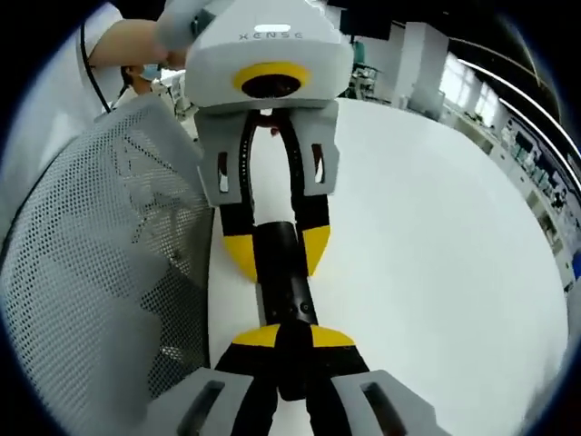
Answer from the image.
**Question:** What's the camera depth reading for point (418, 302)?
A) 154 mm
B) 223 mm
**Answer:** A) 154 mm

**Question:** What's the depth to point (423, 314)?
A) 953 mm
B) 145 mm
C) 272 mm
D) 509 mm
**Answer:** B) 145 mm

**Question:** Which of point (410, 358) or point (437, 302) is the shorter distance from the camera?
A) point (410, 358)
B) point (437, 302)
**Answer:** A) point (410, 358)

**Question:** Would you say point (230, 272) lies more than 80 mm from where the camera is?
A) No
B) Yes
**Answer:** B) Yes

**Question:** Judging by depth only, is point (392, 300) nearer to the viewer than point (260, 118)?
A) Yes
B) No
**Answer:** B) No

